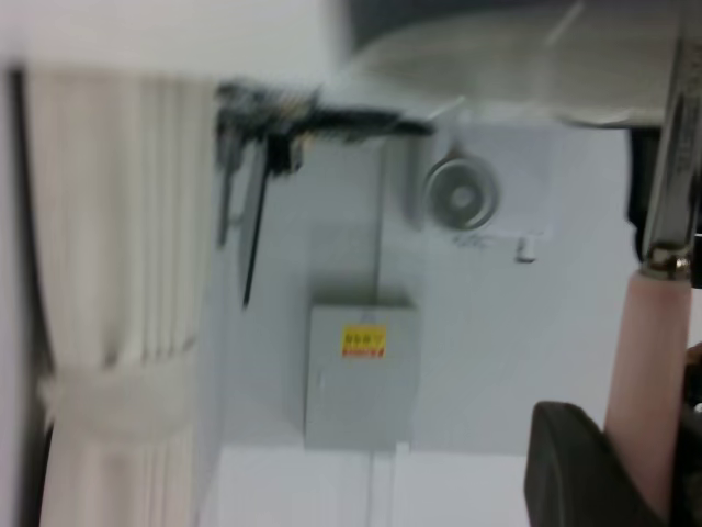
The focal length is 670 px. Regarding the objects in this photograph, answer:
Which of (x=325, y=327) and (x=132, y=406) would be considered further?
(x=325, y=327)

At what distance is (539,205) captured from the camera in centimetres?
350.1

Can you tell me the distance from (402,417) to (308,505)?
801mm

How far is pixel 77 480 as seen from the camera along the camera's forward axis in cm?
72.9

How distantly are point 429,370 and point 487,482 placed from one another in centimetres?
79.3

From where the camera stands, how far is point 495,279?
3631 mm

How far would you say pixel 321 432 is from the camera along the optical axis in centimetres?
390.2

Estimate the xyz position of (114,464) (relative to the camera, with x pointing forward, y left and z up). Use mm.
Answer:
(732, 251, -212)

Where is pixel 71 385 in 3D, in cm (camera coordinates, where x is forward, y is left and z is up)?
(70.7, 28.8, -12.2)

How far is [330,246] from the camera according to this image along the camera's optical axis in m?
3.63

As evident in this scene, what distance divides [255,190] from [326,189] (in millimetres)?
1583

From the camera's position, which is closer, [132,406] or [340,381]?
[132,406]

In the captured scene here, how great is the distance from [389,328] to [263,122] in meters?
1.98

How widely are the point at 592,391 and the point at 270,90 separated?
9.959ft

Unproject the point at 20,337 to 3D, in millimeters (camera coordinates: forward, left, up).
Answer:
(704, 340, -71)

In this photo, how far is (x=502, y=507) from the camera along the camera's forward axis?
3993mm

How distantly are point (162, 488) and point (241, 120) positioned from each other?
136.9cm

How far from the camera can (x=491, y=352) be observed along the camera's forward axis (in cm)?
373.2

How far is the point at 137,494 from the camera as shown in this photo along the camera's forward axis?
2.464 feet

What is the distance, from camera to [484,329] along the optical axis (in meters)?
3.70

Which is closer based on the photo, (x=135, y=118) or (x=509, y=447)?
(x=135, y=118)
